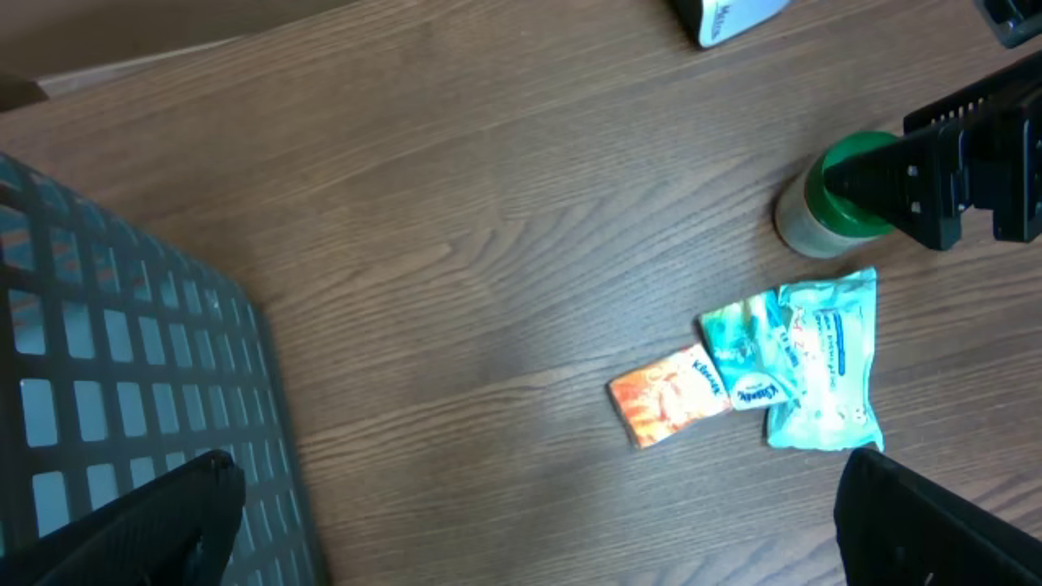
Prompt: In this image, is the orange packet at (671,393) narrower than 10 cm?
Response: Yes

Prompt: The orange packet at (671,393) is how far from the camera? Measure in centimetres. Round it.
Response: The orange packet at (671,393) has a depth from the camera of 37 cm.

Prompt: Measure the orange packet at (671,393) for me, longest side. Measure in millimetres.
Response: End to end, the orange packet at (671,393) spans about 72 mm.

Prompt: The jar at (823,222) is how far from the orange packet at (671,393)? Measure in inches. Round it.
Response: The actual distance between the orange packet at (671,393) and the jar at (823,222) is close to 6 in.

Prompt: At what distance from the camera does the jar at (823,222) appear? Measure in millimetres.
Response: The jar at (823,222) appears at a camera distance of 353 mm.

